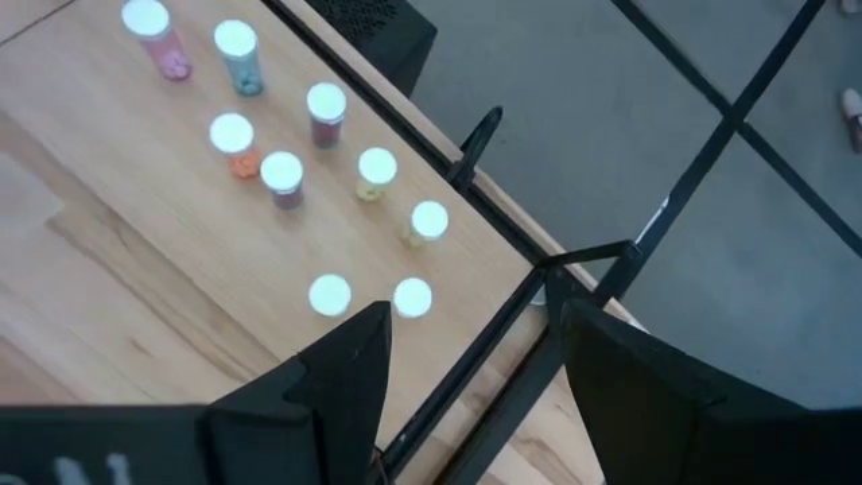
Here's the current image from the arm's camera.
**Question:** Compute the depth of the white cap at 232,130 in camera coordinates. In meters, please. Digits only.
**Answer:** 0.28

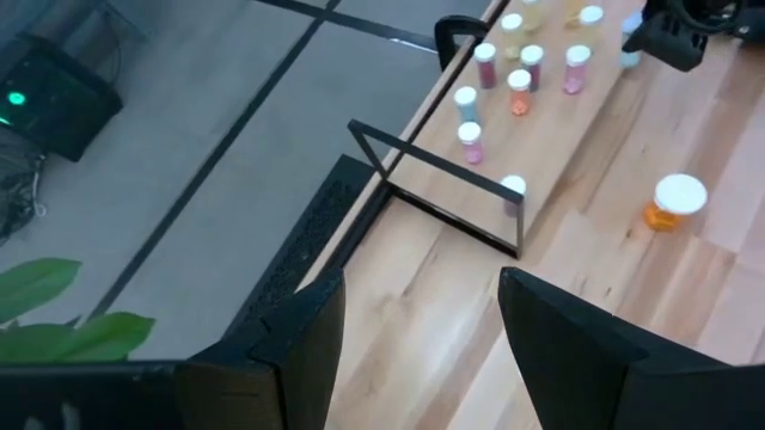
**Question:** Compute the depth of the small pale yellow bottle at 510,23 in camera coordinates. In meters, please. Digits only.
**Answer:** 0.50

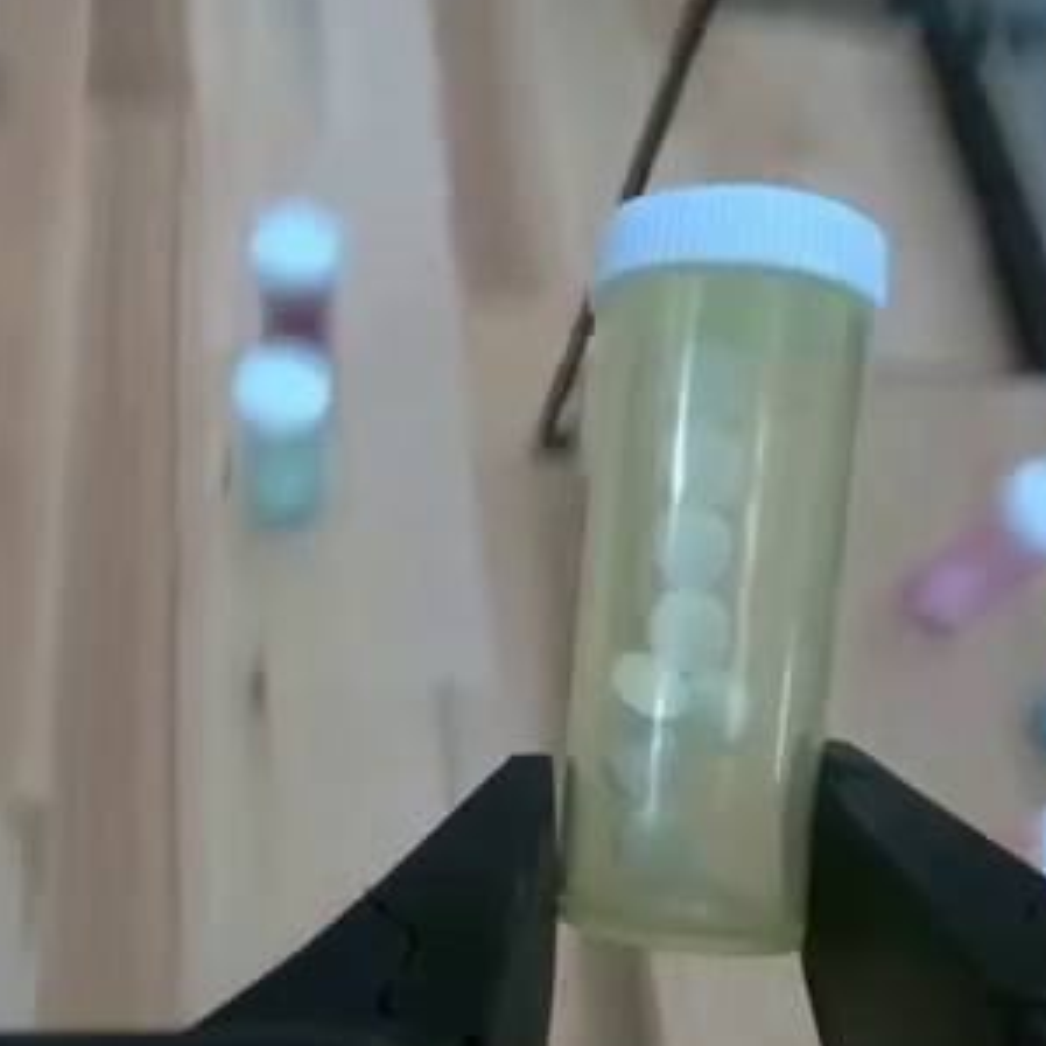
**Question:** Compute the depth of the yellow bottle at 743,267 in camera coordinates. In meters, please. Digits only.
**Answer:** 0.10

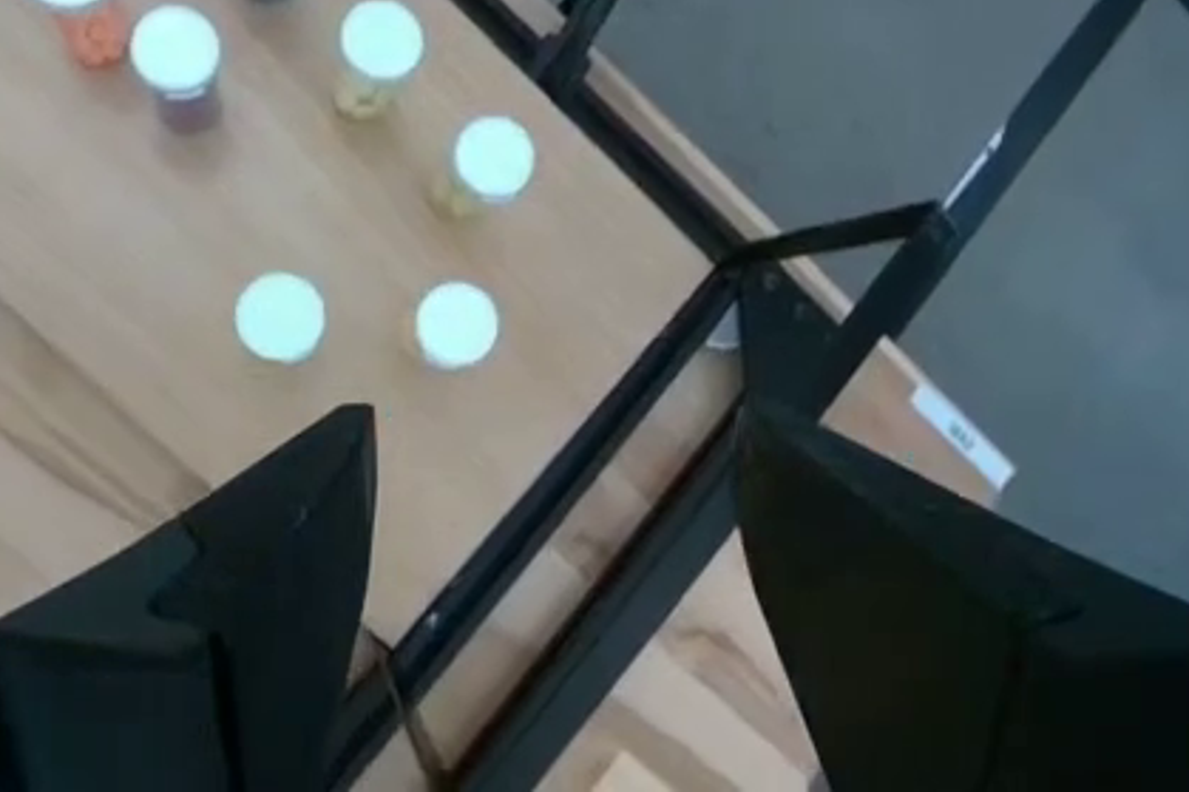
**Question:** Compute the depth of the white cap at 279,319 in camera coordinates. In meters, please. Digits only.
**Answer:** 0.28

